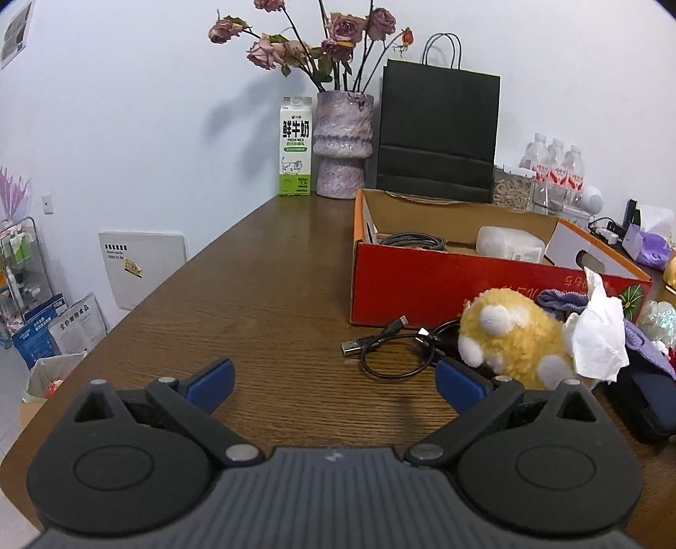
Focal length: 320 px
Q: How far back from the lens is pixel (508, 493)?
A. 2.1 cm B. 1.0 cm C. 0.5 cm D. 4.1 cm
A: D
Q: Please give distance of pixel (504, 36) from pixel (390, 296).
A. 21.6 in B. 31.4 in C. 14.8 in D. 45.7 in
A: B
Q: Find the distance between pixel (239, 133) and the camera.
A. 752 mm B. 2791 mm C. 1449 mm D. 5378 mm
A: A
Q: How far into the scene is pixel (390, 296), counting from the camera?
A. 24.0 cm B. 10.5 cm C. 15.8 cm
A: A
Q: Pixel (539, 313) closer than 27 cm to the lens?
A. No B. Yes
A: B
